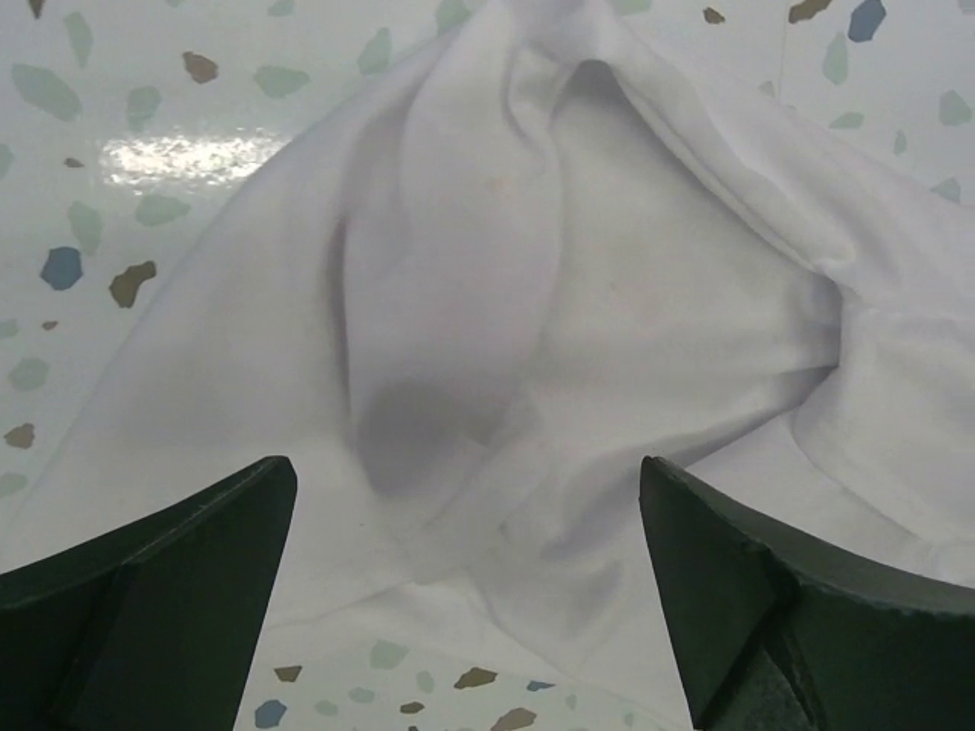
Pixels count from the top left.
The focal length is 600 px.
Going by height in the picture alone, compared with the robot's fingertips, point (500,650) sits lower.
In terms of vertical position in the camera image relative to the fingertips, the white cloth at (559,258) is further up.
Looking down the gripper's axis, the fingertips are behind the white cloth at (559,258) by 4 inches.
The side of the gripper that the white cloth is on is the right.
